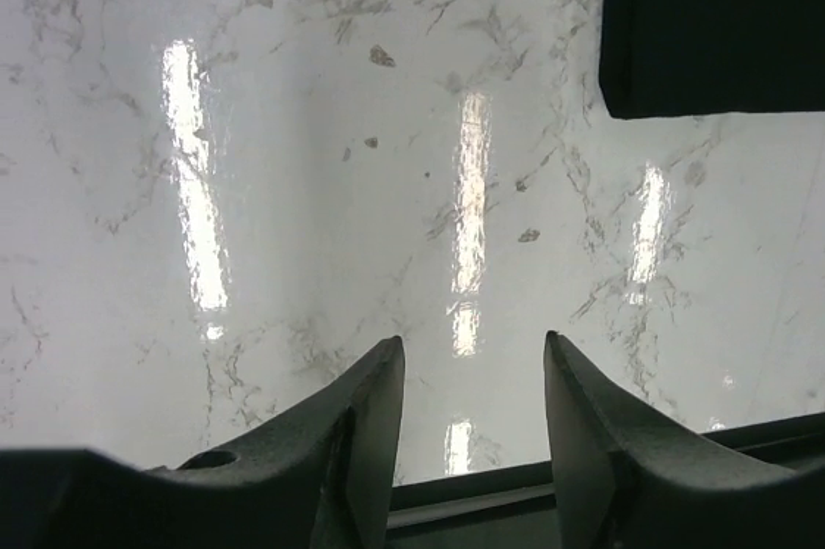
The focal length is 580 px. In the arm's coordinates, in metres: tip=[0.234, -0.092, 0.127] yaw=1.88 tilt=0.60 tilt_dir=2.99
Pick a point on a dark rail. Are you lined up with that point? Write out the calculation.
Dark rail: at (822, 423)
Spot straight below the gripper: (396, 233)
Gap right in the image ≈ 0.297 m
Gap up in the image ≈ -0.169 m
Image right, in the arm's axes = (cos(yaw), sin(yaw)) = (cos(1.88), sin(1.88)) = (-0.304, 0.953)
Image up, in the arm's axes = (-sin(yaw), cos(yaw)) = (-0.953, -0.304)
Move = gap right · image right + gap up · image up = 0.297 · (-0.304, 0.953) + (-0.169) · (-0.953, -0.304) = (0.071, 0.334) m
Goal = tip + move = (0.234, -0.092) + (0.071, 0.334) = (0.305, 0.242) m
Length of the move = √(0.071² + 0.334²) = 0.341 m
Lined up (within 0.02 m)? 0.341 ≥ 0.02, so no
